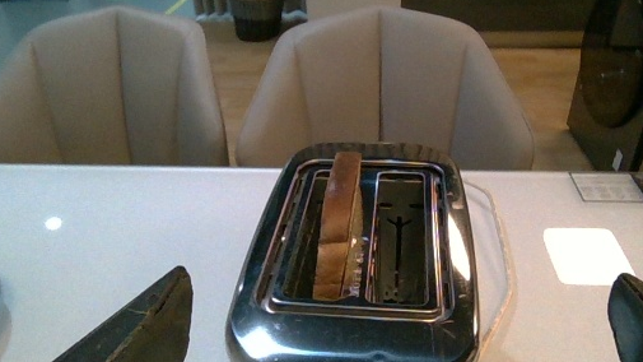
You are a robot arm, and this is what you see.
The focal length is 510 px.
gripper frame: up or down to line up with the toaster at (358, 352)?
down

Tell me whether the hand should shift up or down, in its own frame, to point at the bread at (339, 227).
down

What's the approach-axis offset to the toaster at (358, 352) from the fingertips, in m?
about 0.115 m

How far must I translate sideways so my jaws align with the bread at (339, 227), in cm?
2.1 cm left

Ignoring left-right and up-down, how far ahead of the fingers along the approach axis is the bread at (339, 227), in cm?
about 18.9 cm

